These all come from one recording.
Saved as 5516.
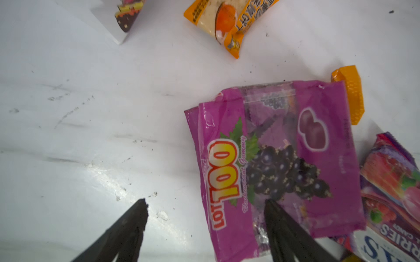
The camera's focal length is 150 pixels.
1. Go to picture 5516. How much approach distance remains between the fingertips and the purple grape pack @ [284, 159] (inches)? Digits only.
1.6
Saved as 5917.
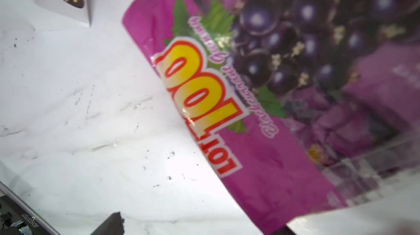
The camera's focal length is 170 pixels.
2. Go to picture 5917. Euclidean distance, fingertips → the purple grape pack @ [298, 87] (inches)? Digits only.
3.3
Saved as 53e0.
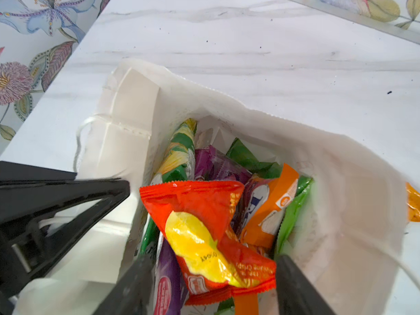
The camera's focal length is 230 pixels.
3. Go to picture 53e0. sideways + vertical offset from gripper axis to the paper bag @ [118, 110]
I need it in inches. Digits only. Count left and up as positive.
[2.6, 1.1]
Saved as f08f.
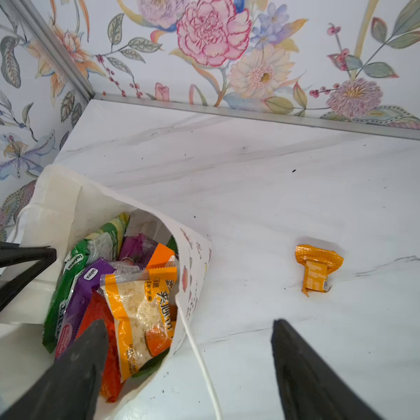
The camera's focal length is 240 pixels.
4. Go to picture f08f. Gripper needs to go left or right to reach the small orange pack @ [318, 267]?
right
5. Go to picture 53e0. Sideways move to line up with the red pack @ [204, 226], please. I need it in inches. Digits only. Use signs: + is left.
0.1
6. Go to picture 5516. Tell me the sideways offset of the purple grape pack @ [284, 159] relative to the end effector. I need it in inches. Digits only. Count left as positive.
-2.9
